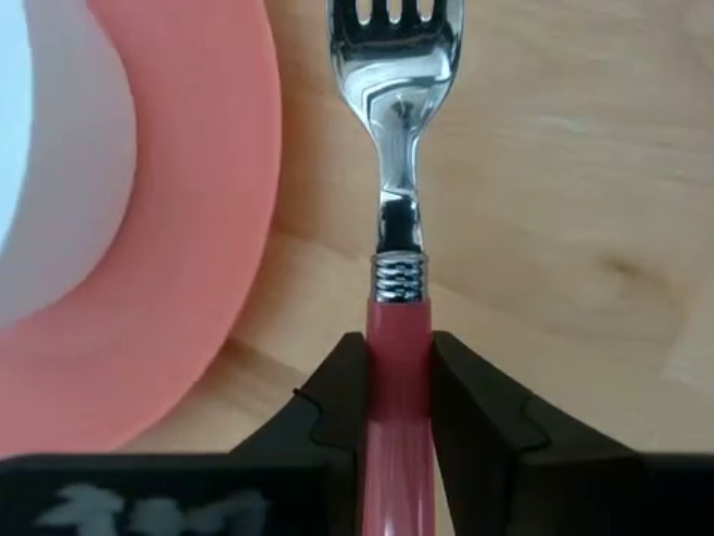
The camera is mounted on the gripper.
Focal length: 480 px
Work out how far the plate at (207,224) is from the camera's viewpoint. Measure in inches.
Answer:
Depth: 6.9 in.
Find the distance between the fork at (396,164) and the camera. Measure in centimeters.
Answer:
I'd estimate 9.6 cm.
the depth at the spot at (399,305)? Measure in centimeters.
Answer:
I'd say 9.4 cm.
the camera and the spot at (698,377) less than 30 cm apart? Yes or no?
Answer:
yes
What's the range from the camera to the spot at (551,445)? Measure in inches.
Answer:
It's 2.3 in away.
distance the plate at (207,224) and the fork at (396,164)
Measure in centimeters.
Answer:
roughly 10.2 cm
